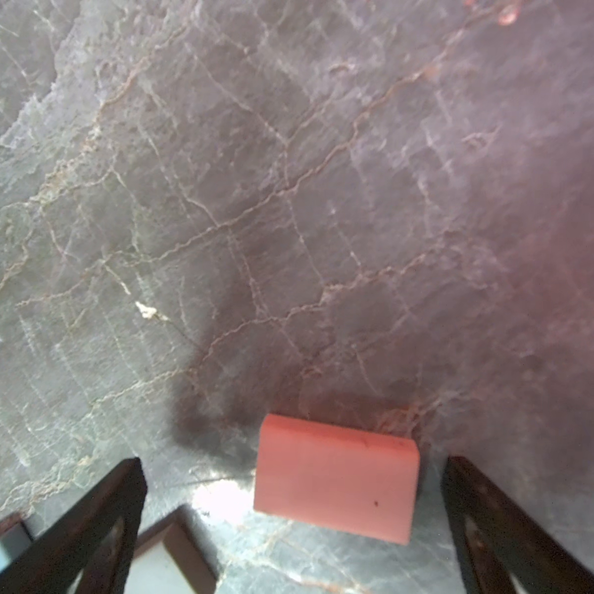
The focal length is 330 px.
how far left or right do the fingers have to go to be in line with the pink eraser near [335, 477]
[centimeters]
right 1.2 centimetres
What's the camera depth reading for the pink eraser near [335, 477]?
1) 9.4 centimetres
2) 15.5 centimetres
1) 9.4 centimetres
